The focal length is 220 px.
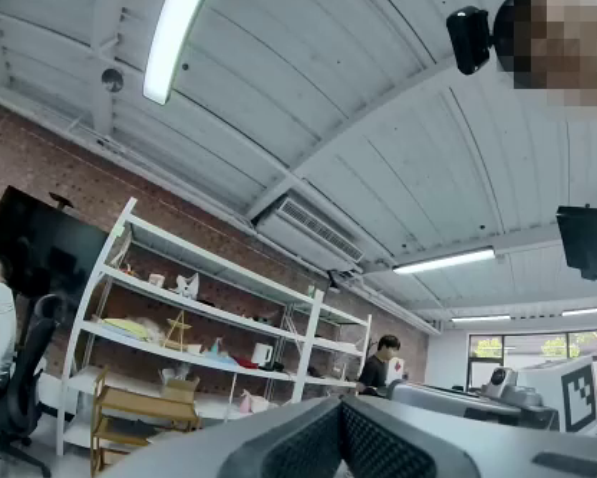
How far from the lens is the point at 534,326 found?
289.9 centimetres

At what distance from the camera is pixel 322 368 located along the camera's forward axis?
2.741m

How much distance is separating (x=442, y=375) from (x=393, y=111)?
579.0 centimetres

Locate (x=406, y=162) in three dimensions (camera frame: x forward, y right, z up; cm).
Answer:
(166.0, 86.5, 66.2)

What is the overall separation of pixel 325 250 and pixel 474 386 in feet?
16.585

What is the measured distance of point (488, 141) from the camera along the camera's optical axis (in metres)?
1.192

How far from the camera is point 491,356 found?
3407 mm

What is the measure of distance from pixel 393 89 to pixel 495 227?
178.3cm

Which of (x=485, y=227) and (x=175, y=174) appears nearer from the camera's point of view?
(x=485, y=227)

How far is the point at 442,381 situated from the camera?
386.6 cm

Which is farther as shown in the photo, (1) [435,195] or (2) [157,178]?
(2) [157,178]

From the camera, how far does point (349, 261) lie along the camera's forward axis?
2788mm

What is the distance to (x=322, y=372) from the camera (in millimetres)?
2715

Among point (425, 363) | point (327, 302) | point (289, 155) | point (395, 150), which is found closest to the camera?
point (395, 150)

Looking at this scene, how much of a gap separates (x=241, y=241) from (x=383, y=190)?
1.714 m

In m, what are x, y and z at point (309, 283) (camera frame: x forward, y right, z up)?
(3.063, 0.147, -0.633)

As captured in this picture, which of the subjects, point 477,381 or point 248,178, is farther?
point 477,381

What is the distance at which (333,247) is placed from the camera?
8.483 feet

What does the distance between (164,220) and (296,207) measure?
1.403m

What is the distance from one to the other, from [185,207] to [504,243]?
3.503 m

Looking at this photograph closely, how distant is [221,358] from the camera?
163.9cm

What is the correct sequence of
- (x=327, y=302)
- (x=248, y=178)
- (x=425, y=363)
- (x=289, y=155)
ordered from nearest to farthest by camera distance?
1. (x=289, y=155)
2. (x=248, y=178)
3. (x=327, y=302)
4. (x=425, y=363)

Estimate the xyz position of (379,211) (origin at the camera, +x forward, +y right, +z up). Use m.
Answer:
(2.269, 0.863, 0.316)
